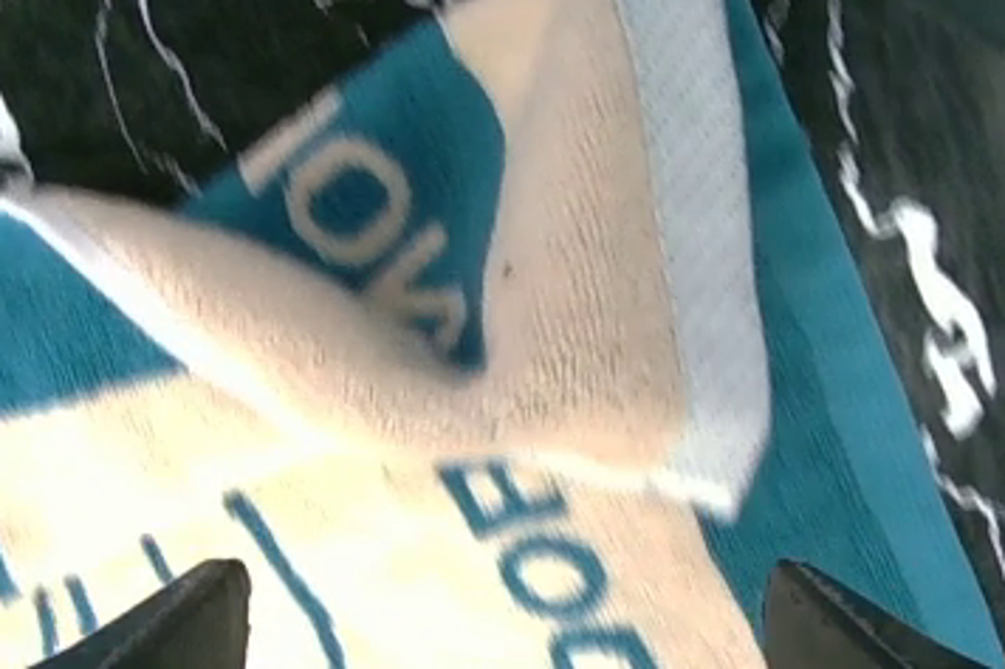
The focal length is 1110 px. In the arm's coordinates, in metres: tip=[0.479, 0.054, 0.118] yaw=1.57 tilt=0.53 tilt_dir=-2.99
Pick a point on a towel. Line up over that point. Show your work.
Towel: pixel (509, 359)
Spot straight below the gripper: (537, 429)
Gap right in the picture ≈ -0.006 m
Gap up in the picture ≈ 0.012 m
Picture right, in the arm's axes = (cos(yaw), sin(yaw)) = (cos(1.57), sin(1.57)) = (0.001, 1.000)
Picture up, in the arm's axes = (-sin(yaw), cos(yaw)) = (-1.000, 0.001)
Move = gap right × picture right + gap up × picture up = -0.006 × (0.001, 1.000) + 0.012 × (-1.000, 0.001) = (-0.012, -0.006) m
Target = tip + move = (0.479, 0.054) + (-0.012, -0.006) = (0.467, 0.048) m
Length of the move = √((-0.012)² + (-0.006)²) = 0.013 m
Lined up already (within 0.02 m)? 0.013 < 0.02, so yes
